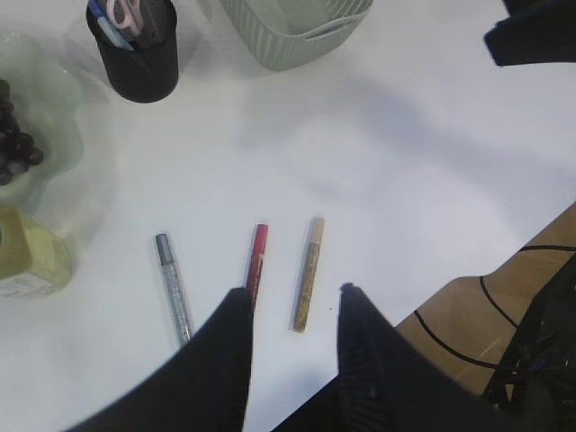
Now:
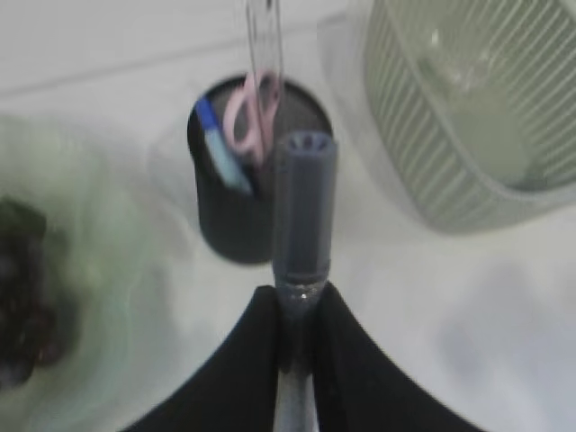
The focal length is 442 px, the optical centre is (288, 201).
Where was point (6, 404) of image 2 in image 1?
[17, 189]
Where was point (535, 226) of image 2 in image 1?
[328, 63]
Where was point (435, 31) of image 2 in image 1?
out of view
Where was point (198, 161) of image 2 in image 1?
[97, 34]
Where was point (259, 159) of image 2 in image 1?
[135, 31]
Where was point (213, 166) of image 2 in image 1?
[107, 37]
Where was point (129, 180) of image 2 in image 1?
[55, 58]
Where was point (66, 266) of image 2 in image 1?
[29, 115]
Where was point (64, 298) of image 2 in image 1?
[33, 133]
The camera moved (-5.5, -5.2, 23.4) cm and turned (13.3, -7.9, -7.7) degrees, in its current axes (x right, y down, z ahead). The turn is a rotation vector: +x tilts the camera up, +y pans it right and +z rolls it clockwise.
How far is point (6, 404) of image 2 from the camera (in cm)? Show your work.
In image 1: (17, 189)
Lens distortion: small
Corrected for the turn = (17, 189) rotated by (-13.3, 7.9, 7.7) degrees = (89, 259)
Parallax in y = 259 − 404 = -145 px
Pixels from centre = 259 − 201 = 58 px
Depth = (focal length × move down − pixels from centre × move ahead) / parallax = (442 × (-5.2) − 58 × 23.4) / (-145) = (-2298.4 − 1357.2) / (-145) = -3655.6 / (-145) = 25.2 cm
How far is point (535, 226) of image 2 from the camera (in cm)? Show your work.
In image 1: (328, 63)
Lens distortion: small
Corrected for the turn = (328, 63) rotated by (-13.3, 7.9, 7.7) degrees = (399, 178)
Parallax in x = 399 − 535 = -136 px
Pixels from centre = 399 − 288 = 111 px
Depth = (focal length × move right − pixels from centre × move ahead) / parallax = (442 × (-5.5) − 111 × 23.4) / (-136) = (-2431 − 2597.4) / (-136) = -5028.4 / (-136) = 37.0 cm
